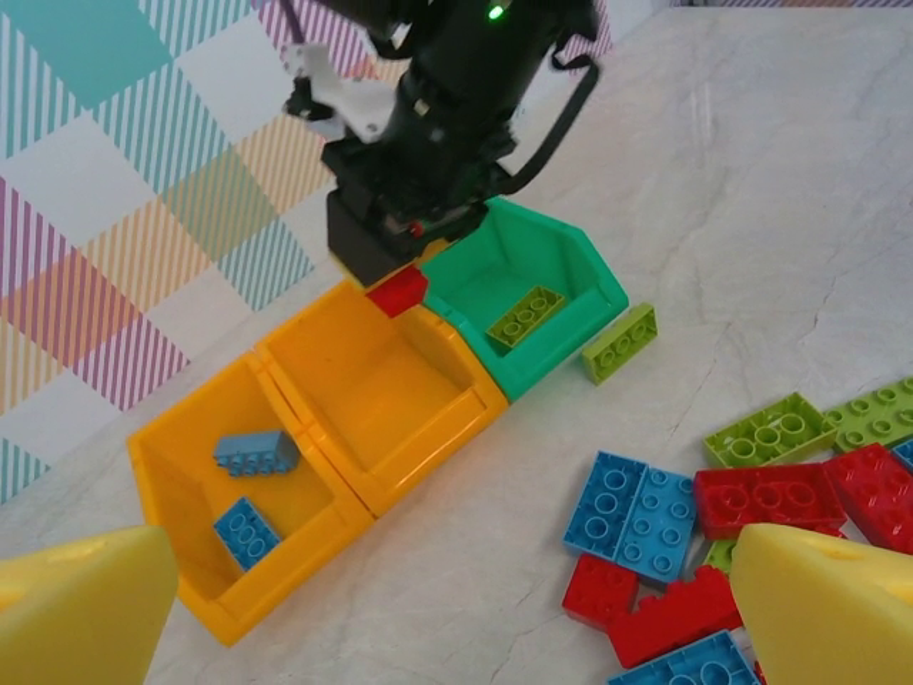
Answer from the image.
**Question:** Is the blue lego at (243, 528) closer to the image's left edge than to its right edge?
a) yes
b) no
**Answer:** a) yes

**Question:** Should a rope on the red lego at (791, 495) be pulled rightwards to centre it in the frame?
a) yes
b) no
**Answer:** b) no

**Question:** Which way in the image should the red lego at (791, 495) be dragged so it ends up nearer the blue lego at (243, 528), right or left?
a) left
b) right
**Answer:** a) left

